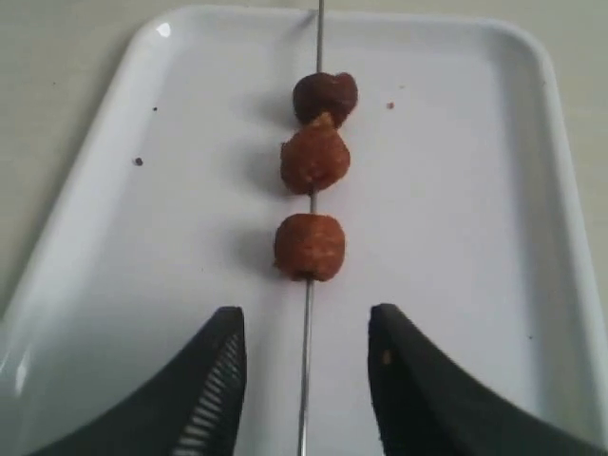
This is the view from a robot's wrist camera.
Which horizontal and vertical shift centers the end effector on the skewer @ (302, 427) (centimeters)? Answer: Move the gripper 0.2 centimeters to the left and 3.8 centimeters down.
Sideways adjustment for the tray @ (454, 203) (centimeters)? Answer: About 5.9 centimeters to the right, I think.
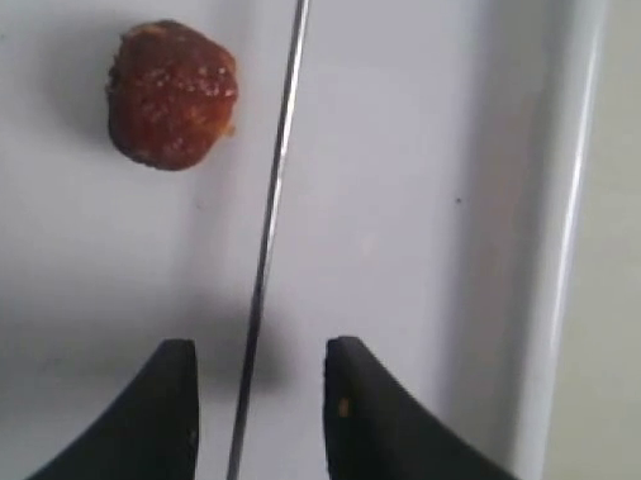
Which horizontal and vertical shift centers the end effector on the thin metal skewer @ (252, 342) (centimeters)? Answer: Move the gripper 0.2 centimeters to the left and 0.1 centimeters up.
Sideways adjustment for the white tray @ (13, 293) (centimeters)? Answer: About 5.3 centimeters to the left, I think.
